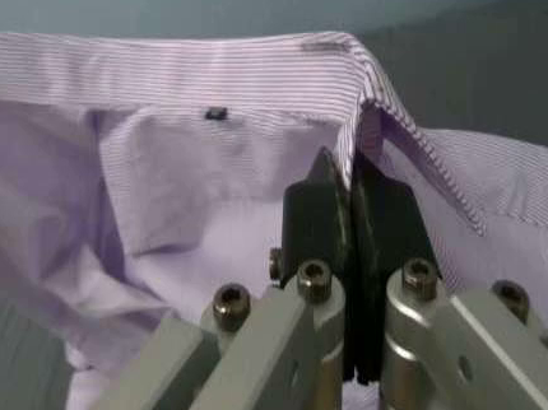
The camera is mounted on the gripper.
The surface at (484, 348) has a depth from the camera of 7.0 centimeters.
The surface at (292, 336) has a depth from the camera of 7.7 centimeters.
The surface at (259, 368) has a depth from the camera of 7.0 centimeters.
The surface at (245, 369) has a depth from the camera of 6.9 centimeters.
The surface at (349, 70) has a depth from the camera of 14.3 centimeters.
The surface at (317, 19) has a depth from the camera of 53.1 centimeters.
